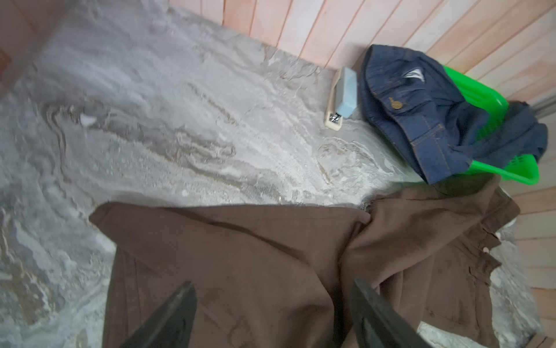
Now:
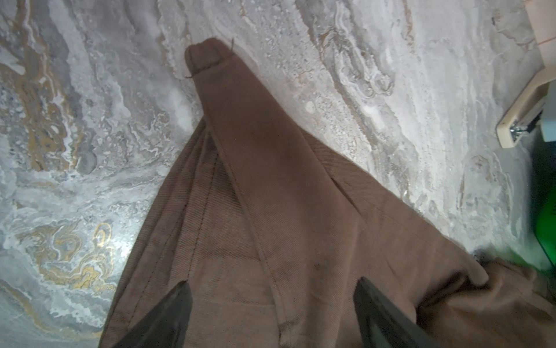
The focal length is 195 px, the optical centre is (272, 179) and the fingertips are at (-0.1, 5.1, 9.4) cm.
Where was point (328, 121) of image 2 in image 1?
[201, 192]
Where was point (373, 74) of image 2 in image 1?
[218, 151]
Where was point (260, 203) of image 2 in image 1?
[170, 264]
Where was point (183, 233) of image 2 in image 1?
[129, 309]
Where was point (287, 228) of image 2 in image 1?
[198, 268]
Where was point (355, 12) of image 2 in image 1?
[189, 131]
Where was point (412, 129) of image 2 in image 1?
[262, 161]
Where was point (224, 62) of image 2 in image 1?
[109, 211]
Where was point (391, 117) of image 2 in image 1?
[243, 164]
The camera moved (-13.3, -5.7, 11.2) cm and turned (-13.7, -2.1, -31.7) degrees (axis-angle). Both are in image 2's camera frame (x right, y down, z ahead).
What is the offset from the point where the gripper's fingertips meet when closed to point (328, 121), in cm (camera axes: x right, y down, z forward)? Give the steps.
Same point in image 1: (201, 192)
Lens distortion: small
With the camera's turn undone = (201, 192) rotated by (13.7, 2.1, 31.7) degrees = (223, 109)
Shift in x = 223 − 328 = -105 px
Pixels from centre = 223 − 272 = -49 px
Depth = (focal length × move right − pixels from centre × move ahead) ÷ shift = (195 × (-13.3) − (-49) × 11.2) ÷ (-105) = (-2593.5 − (-548.8)) ÷ (-105) = -2044.7 ÷ (-105) = 19.5 cm
Right of the camera ≈ 5.7 cm
Down from the camera ≈ -5.4 cm
From the fingertips = (right, down, depth) − fingertips = (5.7, -5.4, 19.5) − (-0.1, 5.1, 9.4) = (5.8, -10.5, 10.1) cm
If I closed now, would that point be between the fingertips? no
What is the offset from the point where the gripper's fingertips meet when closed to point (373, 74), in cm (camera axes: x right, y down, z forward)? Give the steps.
Same point in image 1: (218, 151)
Lens distortion: small
With the camera's turn undone = (218, 151) rotated by (13.7, 2.1, 31.7) degrees = (259, 79)
Shift in x = 259 − 373 = -114 px
Pixels from centre = 259 − 272 = -13 px
Depth = (focal length × move right − pixels from centre × move ahead) ÷ shift = (195 × (-13.3) − (-13) × 11.2) ÷ (-114) = (-2593.5 − (-145.6)) ÷ (-114) = -2447.9 ÷ (-114) = 21.5 cm
Right of the camera ≈ 11.3 cm
Down from the camera ≈ -10.9 cm
From the fingertips = (right, down, depth) − fingertips = (11.3, -10.9, 21.5) − (-0.1, 5.1, 9.4) = (11.4, -16.0, 12.1) cm
If I closed now, would that point be between the fingertips? no
